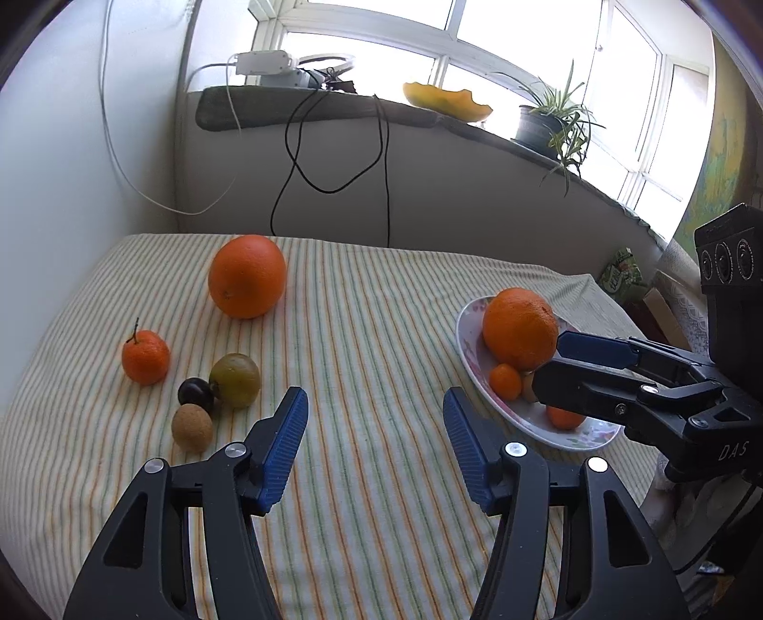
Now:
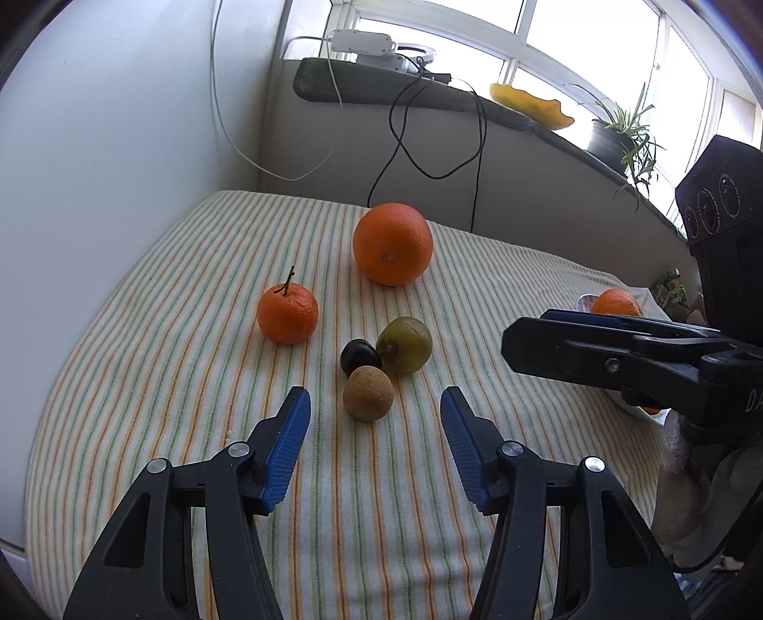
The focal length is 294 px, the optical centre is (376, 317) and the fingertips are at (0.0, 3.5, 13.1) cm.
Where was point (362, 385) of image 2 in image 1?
[177, 423]
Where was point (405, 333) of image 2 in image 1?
[223, 371]
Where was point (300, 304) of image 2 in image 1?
[145, 350]
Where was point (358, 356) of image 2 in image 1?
[188, 394]
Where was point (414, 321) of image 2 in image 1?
[238, 357]
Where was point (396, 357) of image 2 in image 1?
[220, 394]
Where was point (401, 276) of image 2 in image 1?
[250, 309]
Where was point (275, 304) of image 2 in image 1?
[127, 353]
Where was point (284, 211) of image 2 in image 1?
[173, 252]
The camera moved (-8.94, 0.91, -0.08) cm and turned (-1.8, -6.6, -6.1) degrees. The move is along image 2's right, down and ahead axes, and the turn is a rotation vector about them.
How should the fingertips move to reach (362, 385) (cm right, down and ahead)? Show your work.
In image 1: (177, 423)
Lens distortion: too large to triangulate
Estimated depth ≈ 13.8 cm
Right of the camera = (x - centre x) · depth / focal length = (362 - 376) · 13.8 / 294 = -0.7 cm
Down from the camera = (y - centre y) · depth / focal length = (385 - 317) · 13.8 / 294 = 3.2 cm
Offset = (right, down, depth) - fingertips = (-0.7, 3.2, 13.8) - (0.0, 3.5, 13.1) = (-0.7, -0.3, 0.7) cm
Is that point where the fingertips would close? maybe
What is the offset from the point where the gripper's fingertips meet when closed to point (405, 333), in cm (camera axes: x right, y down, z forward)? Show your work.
In image 1: (223, 371)
Lens distortion: too large to triangulate
Estimated depth ≈ 16.5 cm
Right of the camera = (x - centre x) · depth / focal length = (405 - 376) · 16.5 / 294 = 1.6 cm
Down from the camera = (y - centre y) · depth / focal length = (333 - 317) · 16.5 / 294 = 0.9 cm
Offset = (right, down, depth) - fingertips = (1.6, 0.9, 16.5) - (0.0, 3.5, 13.1) = (1.6, -2.6, 3.4) cm
Is that point where the fingertips would close? no
